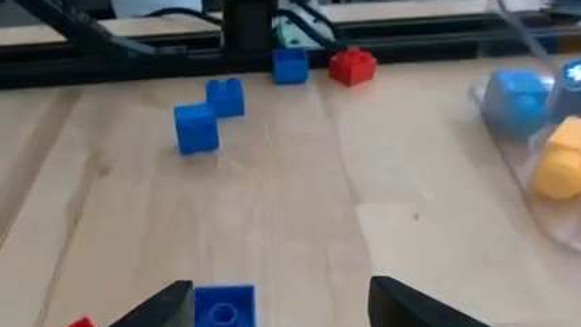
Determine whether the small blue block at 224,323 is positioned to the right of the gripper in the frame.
no
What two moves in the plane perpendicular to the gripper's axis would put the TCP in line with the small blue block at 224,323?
You'd move 1.8 centimetres left and 6.6 centimetres down.
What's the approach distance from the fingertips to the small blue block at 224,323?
Around 8.7 centimetres forward.
